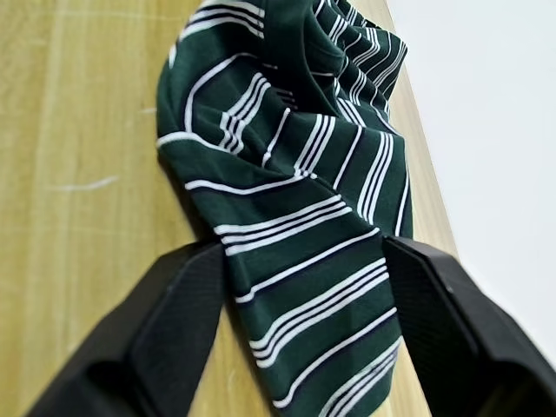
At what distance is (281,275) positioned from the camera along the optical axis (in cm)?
10.9

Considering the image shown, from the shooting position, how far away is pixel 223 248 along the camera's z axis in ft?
0.280

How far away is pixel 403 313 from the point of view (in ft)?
0.266

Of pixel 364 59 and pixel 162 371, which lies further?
pixel 364 59

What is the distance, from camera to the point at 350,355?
12.1 centimetres

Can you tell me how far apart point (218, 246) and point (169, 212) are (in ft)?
0.093

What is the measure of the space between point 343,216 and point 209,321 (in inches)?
3.17

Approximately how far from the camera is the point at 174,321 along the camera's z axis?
63 mm

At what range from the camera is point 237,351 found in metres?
0.103

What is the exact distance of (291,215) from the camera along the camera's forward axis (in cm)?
11.8

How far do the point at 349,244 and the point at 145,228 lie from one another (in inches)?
3.57

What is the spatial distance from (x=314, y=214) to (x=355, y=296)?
0.044 m

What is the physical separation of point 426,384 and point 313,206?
0.256ft

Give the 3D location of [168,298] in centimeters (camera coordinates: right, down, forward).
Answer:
(-2.7, 1.8, 6.1)

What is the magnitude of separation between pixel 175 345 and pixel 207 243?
0.029m

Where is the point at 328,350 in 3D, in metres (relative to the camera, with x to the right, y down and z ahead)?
(0.020, 0.057, 0.117)

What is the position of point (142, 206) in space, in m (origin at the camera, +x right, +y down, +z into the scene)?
(-0.049, -0.005, 0.092)

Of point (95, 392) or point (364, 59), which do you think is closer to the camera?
point (95, 392)

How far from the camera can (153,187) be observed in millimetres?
96

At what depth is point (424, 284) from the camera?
0.227ft
